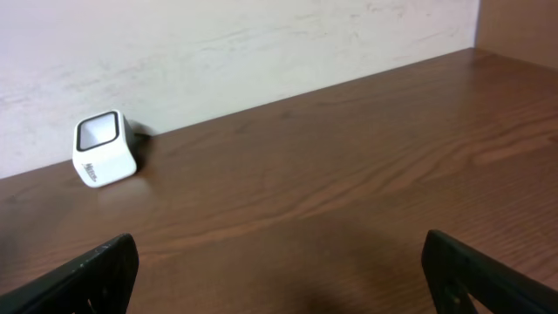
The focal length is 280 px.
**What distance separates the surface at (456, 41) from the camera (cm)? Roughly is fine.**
Roughly 61 cm from the viewpoint.

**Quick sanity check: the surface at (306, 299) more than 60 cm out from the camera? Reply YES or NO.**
NO.

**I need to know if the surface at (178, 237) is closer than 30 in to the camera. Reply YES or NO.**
YES.

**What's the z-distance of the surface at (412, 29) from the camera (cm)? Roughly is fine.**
Maybe 58 cm.

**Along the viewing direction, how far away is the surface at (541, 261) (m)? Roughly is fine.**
About 0.22 m.

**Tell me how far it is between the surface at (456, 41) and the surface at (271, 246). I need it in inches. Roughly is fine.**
24 in

